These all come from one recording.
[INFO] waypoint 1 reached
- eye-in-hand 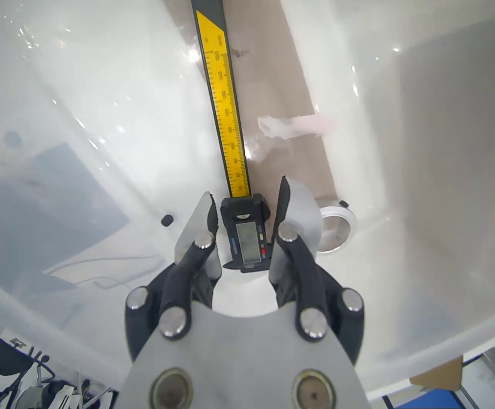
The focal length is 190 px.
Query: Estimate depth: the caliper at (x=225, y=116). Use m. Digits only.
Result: 0.109
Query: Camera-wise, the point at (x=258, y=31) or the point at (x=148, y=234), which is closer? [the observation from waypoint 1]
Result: point at (x=258, y=31)
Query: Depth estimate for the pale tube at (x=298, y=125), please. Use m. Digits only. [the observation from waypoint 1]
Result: 0.122
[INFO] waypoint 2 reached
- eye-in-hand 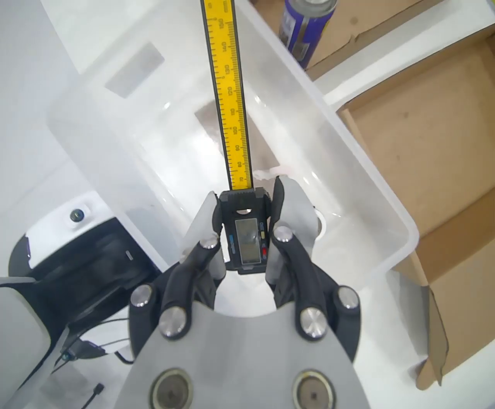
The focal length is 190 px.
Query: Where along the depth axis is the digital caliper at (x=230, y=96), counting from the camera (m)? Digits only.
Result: 0.096
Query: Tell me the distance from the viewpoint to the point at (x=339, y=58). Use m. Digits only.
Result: 0.202
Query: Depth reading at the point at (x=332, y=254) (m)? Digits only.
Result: 0.241
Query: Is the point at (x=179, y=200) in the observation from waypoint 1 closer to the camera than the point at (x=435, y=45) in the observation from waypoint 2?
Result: yes
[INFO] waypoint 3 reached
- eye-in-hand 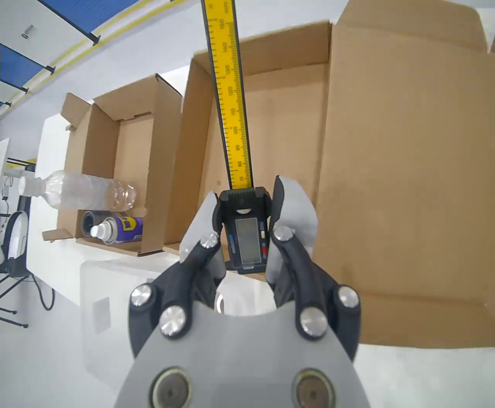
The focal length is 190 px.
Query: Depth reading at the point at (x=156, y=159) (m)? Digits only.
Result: 0.321
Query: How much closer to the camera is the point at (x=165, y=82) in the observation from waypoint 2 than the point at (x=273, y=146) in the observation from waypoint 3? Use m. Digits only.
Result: 0.056
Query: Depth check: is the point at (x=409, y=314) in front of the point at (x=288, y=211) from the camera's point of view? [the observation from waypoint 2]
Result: no
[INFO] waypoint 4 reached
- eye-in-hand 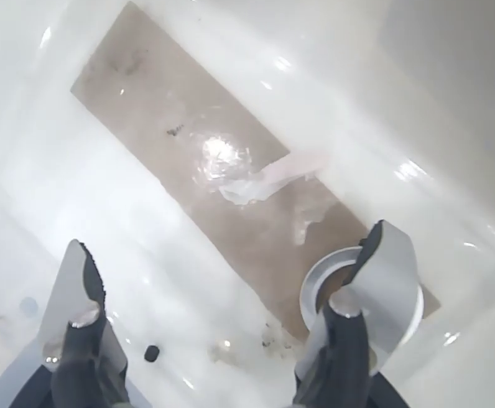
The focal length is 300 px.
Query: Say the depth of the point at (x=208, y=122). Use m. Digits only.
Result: 0.151
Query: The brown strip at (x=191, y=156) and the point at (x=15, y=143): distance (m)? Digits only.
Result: 0.121
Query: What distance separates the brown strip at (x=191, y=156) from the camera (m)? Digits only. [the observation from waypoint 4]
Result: 0.153
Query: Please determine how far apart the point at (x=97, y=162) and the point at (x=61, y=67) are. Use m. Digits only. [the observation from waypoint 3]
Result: 4.025
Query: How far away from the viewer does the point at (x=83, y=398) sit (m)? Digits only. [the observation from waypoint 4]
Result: 0.057
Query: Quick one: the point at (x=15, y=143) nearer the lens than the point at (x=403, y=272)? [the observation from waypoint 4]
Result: no
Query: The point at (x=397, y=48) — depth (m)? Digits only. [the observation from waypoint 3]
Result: 0.195
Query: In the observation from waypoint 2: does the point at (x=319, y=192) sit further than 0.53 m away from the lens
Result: no
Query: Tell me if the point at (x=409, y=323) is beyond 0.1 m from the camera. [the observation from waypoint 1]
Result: yes
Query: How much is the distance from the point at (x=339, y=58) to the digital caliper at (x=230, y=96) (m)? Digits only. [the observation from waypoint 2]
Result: 0.187
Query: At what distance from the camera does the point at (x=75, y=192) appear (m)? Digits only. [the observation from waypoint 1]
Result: 0.136
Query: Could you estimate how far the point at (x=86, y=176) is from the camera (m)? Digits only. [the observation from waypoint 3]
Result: 0.325
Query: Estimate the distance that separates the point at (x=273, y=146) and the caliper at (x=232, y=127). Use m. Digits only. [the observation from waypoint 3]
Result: 0.193
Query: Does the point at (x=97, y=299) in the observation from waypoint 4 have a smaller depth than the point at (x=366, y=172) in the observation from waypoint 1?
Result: yes
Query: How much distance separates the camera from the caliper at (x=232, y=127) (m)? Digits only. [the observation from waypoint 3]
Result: 0.108
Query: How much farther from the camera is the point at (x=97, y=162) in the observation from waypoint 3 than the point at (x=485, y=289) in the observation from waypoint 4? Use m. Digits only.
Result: 0.285
